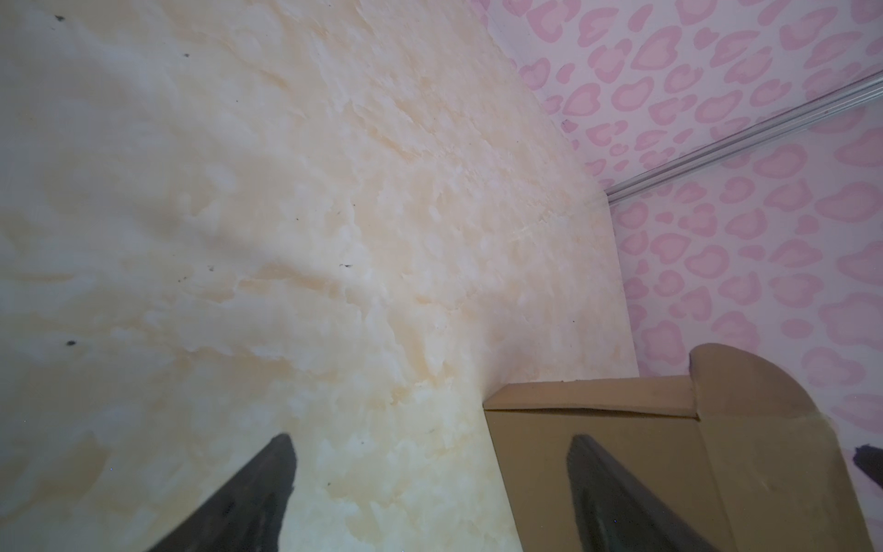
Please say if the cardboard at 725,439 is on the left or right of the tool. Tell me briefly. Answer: right
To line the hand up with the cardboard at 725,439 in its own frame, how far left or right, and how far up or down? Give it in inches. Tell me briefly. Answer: It's 6.2 in right and 2.3 in down.
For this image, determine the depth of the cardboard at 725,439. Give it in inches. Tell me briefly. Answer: That's 6.5 in.
